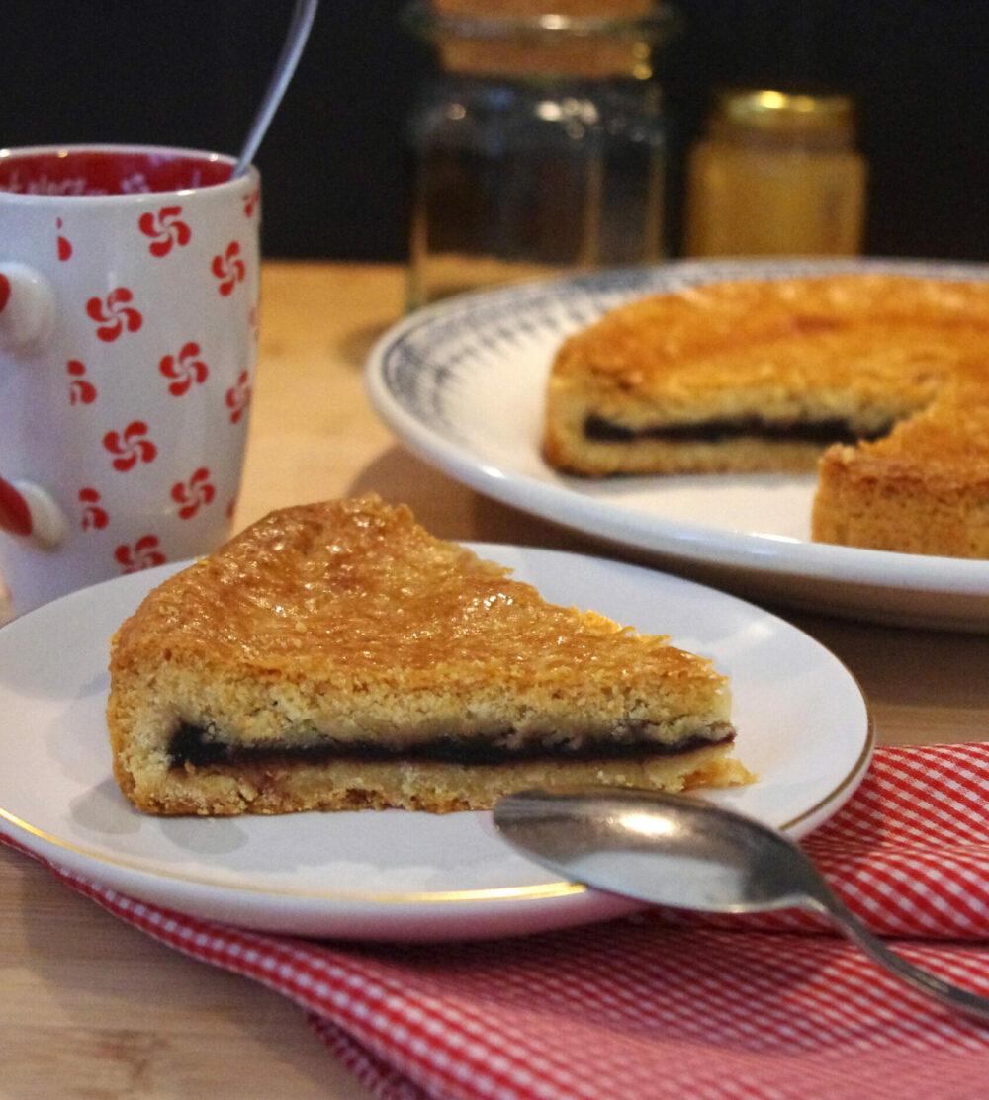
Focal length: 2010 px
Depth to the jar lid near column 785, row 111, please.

Roughly 67 cm.

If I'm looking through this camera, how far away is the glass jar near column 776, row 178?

Roughly 69 cm.

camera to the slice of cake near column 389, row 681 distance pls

About 34 cm from the camera.

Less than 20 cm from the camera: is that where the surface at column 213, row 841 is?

no

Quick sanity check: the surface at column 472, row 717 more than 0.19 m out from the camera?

yes

